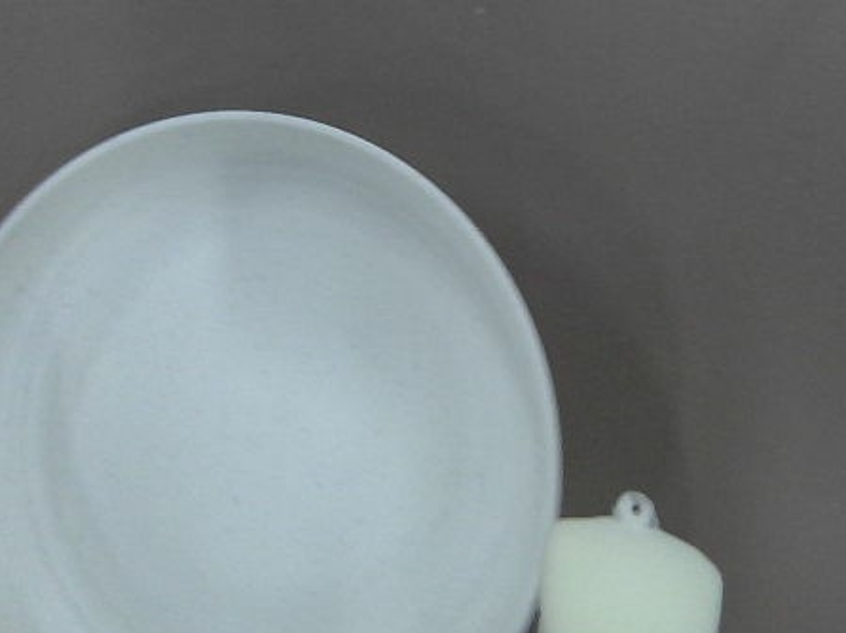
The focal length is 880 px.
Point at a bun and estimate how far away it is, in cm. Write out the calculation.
Location: (632, 601)
Edges: (541, 586), (723, 586)
Size in pixels = 723 - 541 = 182 px
Actual size: about 3.6 cm
Depth = focal length * actual size / size in pixels = 880 * 3.6 / 182 = 17.4 cm
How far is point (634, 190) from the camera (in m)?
0.270
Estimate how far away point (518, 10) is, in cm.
28.1
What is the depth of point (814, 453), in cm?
25.7
